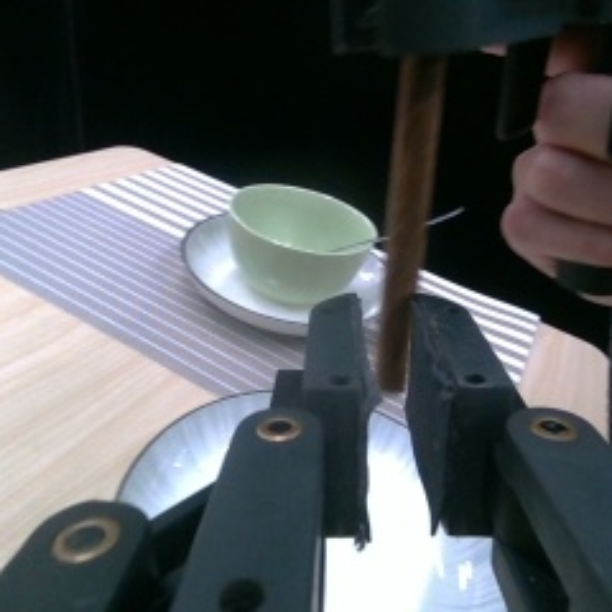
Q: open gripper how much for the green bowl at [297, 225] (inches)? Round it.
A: 4 inches
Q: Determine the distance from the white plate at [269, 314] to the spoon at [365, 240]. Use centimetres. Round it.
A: 11 centimetres
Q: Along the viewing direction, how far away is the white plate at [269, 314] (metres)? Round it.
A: 0.40 metres
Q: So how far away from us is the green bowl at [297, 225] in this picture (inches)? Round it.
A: 19 inches
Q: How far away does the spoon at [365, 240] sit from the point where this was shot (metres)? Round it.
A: 0.46 metres
